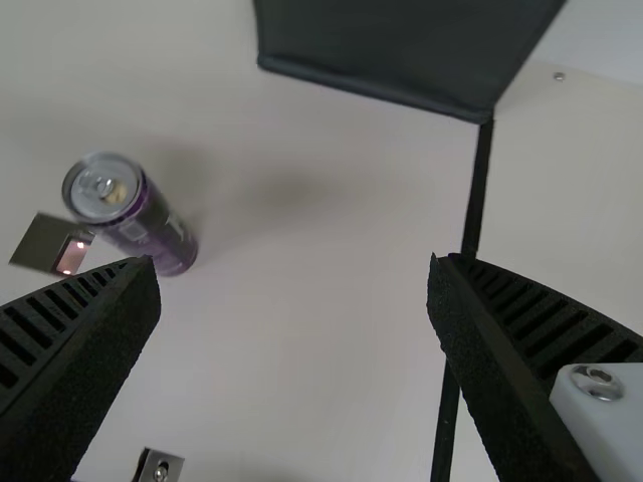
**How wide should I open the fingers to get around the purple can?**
~57 mm

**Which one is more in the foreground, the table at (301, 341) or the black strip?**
the table

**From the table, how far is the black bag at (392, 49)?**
~320 mm

